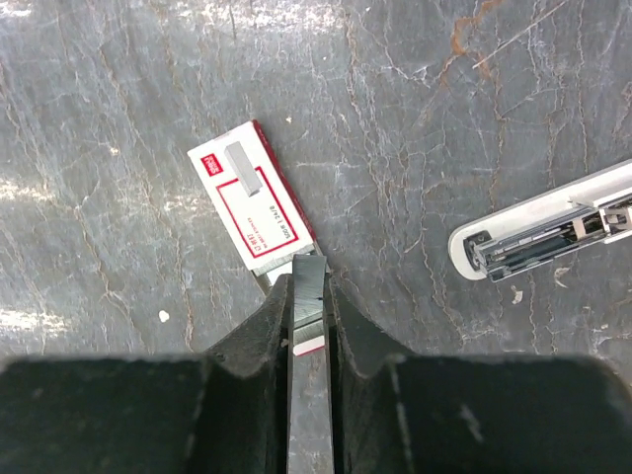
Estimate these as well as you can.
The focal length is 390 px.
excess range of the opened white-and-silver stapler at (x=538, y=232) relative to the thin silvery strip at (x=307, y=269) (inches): 1.3
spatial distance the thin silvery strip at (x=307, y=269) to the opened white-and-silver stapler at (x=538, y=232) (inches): 4.4
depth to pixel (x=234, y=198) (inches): 7.5
